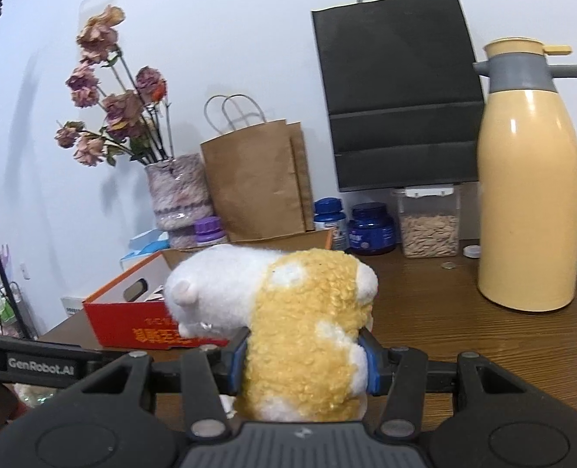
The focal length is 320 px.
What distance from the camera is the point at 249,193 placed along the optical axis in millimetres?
608

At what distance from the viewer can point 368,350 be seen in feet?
0.350

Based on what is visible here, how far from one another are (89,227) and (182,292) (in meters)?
0.997

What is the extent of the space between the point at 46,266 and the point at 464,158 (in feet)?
4.989

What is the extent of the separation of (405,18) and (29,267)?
1.727 meters

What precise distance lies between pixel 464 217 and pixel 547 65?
36.1 centimetres

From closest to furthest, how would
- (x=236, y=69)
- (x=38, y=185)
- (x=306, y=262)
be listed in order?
(x=306, y=262), (x=236, y=69), (x=38, y=185)

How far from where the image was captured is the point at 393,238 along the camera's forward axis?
0.553 meters

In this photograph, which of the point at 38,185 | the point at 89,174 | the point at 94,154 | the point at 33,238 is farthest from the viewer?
the point at 33,238

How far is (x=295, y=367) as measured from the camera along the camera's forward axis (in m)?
0.101

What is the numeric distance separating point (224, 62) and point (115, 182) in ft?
1.531

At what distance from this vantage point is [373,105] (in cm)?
45.9

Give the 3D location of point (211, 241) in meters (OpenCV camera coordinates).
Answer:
(-0.148, 0.014, 0.612)

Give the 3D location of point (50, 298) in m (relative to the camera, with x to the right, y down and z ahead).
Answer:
(-1.124, 0.274, 1.188)

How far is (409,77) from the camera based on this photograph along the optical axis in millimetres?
426

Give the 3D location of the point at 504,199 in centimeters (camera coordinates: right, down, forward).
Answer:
(23.0, -4.1, 28.8)

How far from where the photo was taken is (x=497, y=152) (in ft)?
0.928

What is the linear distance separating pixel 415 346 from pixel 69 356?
29.1 centimetres

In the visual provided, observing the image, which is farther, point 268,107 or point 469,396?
point 268,107

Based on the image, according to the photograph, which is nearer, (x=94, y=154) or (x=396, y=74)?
(x=396, y=74)

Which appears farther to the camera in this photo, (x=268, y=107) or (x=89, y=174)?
(x=89, y=174)

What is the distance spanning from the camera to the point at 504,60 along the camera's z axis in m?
0.253

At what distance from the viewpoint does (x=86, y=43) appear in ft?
1.239
